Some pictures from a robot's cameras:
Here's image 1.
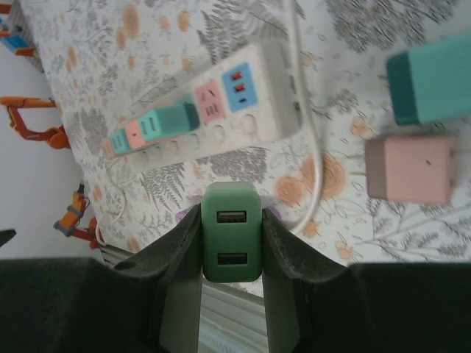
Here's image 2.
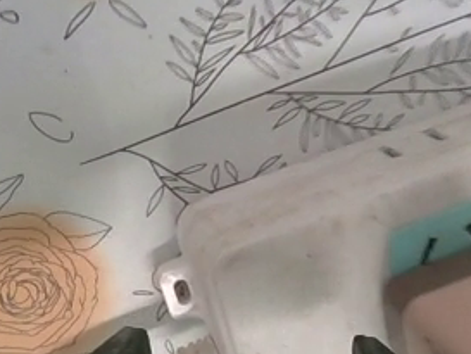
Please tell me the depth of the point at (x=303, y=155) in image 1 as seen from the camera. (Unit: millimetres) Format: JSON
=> {"estimate_mm": 252}
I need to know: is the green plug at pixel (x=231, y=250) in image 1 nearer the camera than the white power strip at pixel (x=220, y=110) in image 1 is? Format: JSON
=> {"estimate": true}
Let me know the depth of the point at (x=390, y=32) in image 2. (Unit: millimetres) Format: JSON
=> {"estimate_mm": 177}
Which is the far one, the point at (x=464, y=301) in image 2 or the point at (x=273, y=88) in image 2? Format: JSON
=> {"estimate": "point at (x=273, y=88) in image 2"}
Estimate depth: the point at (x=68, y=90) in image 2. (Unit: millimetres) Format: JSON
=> {"estimate_mm": 157}
